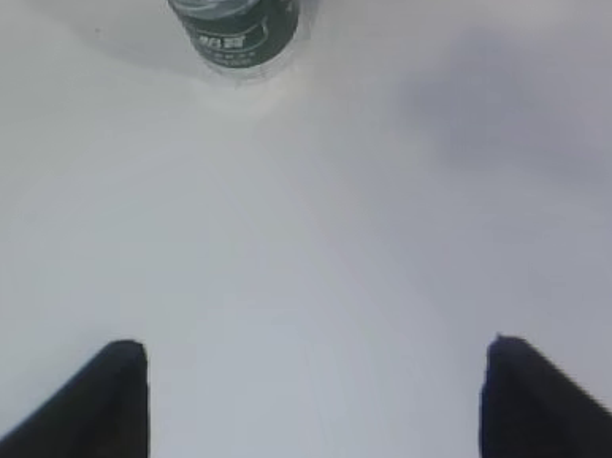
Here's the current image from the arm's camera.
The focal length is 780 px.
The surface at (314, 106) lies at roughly 0.413 m from the camera.
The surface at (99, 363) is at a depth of 0.110 m.
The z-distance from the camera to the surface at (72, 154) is 0.426 m.
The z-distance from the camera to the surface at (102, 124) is 0.428 m.
